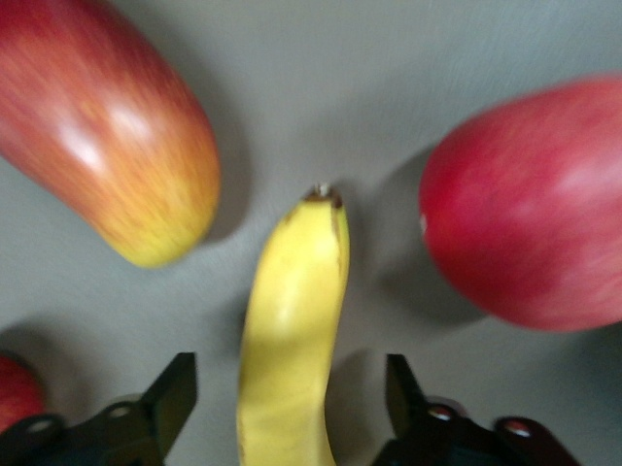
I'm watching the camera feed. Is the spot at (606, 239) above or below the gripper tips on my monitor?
Above.
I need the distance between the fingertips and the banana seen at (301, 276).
Roughly 5.9 cm.
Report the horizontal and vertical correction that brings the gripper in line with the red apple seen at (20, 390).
11.9 cm left, 0.5 cm down.
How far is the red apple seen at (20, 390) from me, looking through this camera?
Roughly 16.5 cm.
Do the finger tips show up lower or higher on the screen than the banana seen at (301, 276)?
Lower.
